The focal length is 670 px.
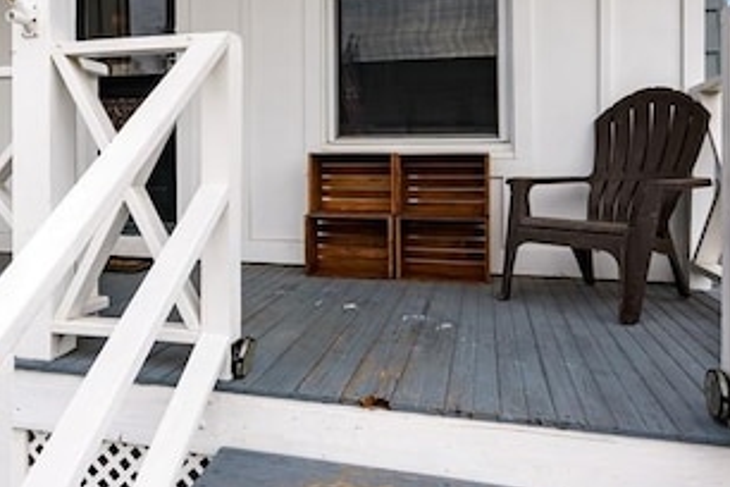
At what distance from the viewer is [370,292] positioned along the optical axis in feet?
9.71

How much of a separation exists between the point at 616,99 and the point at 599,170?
374 mm

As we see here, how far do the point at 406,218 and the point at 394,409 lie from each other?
5.45 ft

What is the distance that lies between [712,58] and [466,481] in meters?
2.56

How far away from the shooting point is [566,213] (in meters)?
3.49

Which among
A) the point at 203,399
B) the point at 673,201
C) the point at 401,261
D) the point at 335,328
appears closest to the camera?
the point at 203,399

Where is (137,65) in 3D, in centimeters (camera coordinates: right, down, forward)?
(-136, -105, 374)

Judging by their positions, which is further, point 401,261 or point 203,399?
point 401,261

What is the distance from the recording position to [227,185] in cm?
176

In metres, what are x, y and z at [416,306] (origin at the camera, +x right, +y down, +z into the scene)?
(0.18, 0.23, 2.71)

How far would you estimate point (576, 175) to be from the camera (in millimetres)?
3470

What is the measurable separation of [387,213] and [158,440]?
1.96 m

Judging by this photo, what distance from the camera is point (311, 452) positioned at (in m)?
1.73

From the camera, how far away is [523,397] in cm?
179

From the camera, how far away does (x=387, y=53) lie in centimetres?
354

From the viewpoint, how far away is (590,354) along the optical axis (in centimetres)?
218

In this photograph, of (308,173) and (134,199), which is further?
(308,173)

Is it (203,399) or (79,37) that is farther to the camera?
(79,37)

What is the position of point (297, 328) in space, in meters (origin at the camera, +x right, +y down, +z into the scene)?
(-0.24, 0.28, 2.32)

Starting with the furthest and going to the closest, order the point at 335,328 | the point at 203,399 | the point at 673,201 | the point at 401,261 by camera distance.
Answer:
the point at 401,261 → the point at 673,201 → the point at 335,328 → the point at 203,399

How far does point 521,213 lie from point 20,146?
1891mm

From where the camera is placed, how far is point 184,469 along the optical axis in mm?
1858

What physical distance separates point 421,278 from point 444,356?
4.10 feet
